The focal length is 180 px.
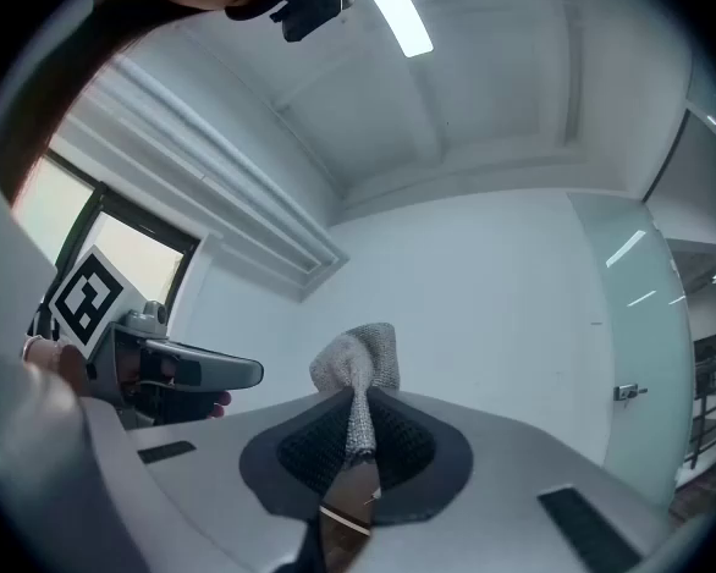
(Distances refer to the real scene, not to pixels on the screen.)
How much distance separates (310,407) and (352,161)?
114.77 inches

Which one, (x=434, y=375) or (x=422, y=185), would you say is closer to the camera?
(x=434, y=375)

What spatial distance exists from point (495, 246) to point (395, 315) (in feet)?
3.007

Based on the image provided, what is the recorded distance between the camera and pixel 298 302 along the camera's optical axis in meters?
1.923

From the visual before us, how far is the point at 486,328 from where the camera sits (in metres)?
1.010

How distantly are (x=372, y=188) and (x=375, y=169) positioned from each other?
35.7 centimetres

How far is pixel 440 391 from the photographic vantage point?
3.253ft

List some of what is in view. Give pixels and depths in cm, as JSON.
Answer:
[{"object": "cloth", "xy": [359, 375], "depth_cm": 11.0}]

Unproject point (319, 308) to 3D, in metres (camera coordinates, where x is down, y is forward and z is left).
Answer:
(0.211, 1.763, 0.371)

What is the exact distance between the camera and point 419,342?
3.896ft

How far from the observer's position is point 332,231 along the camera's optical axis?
2.173 meters

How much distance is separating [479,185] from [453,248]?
38.07 inches

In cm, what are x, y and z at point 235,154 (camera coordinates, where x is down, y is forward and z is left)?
(-81.0, 88.3, 74.2)

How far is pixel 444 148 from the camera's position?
203.4 centimetres

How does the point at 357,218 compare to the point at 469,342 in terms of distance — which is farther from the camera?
the point at 357,218

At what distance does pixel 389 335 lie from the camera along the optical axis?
0.449 ft

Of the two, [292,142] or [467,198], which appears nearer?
[467,198]

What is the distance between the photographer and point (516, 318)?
0.939m
